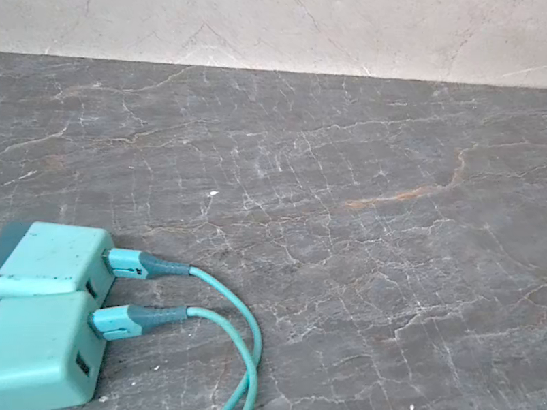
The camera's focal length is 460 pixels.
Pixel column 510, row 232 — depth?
25.5 cm

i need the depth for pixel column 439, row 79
43.5 cm

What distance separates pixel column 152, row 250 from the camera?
27.1 cm

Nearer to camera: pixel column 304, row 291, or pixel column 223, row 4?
pixel column 304, row 291

